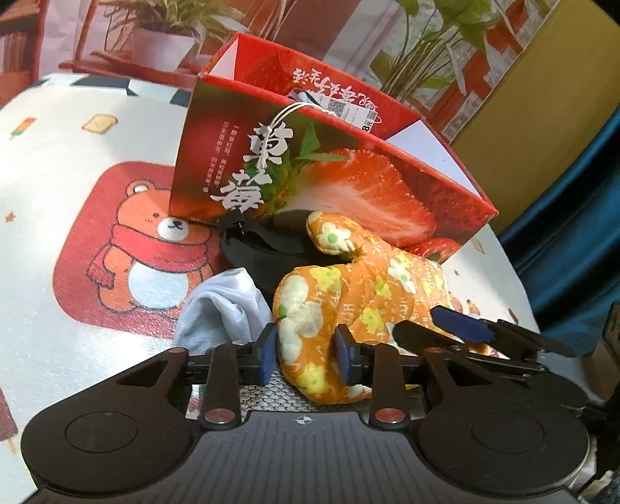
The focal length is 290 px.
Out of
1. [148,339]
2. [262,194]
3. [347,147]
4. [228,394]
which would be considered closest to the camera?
[228,394]

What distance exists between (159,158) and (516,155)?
0.795 meters

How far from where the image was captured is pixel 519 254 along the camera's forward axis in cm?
65.4

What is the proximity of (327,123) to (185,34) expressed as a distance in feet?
1.591

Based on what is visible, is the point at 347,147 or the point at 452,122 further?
the point at 452,122

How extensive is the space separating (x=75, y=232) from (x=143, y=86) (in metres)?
0.328

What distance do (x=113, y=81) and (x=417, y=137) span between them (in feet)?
1.655

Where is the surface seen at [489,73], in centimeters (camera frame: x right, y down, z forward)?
(44.9, -45.6, 47.9)

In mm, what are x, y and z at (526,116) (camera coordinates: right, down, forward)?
(566, -372, 500)

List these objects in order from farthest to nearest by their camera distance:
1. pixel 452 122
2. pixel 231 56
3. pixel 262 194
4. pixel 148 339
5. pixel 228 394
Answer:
pixel 452 122 → pixel 231 56 → pixel 262 194 → pixel 148 339 → pixel 228 394

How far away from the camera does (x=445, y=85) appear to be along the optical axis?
1.711 feet

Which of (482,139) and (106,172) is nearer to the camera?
(106,172)

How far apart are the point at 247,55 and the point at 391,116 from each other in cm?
23.3

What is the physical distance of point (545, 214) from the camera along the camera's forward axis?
22.15 inches

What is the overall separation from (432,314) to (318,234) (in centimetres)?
12.3

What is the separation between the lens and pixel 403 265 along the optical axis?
0.242m

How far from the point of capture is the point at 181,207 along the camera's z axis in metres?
0.225

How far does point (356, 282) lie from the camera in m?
0.187

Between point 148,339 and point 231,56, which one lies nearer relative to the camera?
point 148,339

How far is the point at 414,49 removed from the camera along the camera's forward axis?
45.7cm

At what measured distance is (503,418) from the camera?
4.9 cm

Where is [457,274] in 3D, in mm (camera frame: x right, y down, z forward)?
(233, 19, 397)

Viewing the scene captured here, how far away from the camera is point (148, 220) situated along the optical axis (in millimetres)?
222
